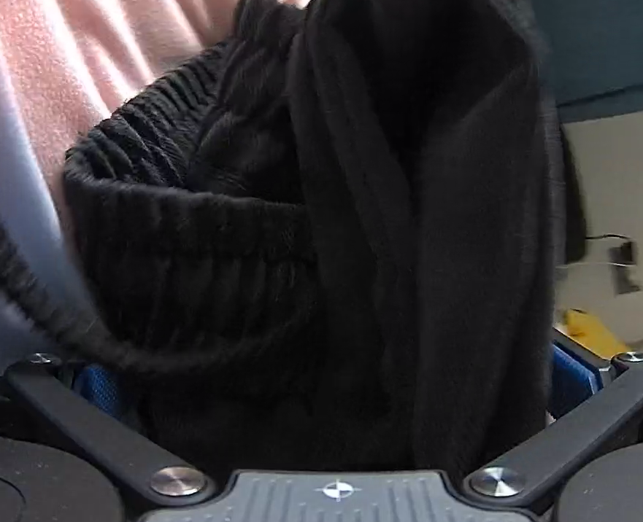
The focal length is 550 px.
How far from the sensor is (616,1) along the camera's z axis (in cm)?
136.6

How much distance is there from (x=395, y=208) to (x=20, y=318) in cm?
7.7

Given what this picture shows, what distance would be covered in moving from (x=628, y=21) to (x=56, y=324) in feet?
6.02

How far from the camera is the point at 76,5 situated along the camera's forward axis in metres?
0.12

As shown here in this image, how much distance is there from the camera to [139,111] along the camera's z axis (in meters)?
0.12

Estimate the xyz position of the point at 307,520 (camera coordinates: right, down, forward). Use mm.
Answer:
(-2, 30, 59)

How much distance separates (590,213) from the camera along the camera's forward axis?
168.3cm

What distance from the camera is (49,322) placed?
9.6 cm

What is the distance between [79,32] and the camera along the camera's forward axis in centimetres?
11.8

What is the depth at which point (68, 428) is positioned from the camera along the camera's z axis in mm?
75

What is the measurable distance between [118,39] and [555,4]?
5.462ft

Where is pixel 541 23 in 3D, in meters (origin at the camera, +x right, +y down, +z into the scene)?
(0.687, -0.724, 1.494)

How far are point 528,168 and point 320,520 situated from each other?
65mm

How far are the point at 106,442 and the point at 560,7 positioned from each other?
5.710ft

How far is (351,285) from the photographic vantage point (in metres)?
0.12

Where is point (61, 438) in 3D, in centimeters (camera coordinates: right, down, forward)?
(-4.0, 2.8, 7.6)

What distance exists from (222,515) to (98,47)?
11.4cm

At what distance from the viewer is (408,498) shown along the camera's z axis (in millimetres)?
63
